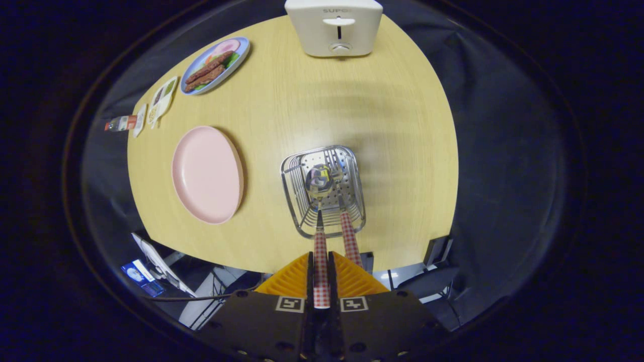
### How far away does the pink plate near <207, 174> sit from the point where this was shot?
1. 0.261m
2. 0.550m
1

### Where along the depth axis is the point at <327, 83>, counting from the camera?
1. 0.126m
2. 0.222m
2

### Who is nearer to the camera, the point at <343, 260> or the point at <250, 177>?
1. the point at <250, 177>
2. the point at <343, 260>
2

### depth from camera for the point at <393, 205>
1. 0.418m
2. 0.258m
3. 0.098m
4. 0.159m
2

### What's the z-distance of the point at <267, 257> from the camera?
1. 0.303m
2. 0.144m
1

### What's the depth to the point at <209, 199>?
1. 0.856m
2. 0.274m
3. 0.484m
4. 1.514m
2

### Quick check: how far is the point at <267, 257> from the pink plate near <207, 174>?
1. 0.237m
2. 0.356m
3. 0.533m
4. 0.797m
1

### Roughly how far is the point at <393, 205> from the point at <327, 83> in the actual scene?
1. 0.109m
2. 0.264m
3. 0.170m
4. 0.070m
2

